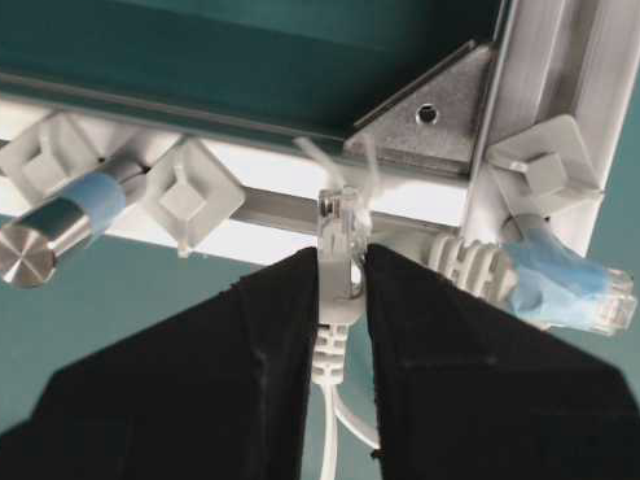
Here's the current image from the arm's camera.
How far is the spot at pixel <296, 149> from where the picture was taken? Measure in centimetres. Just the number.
19
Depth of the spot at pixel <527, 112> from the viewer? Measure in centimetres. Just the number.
18
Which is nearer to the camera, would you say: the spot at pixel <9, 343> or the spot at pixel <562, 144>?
spot at pixel <562, 144>
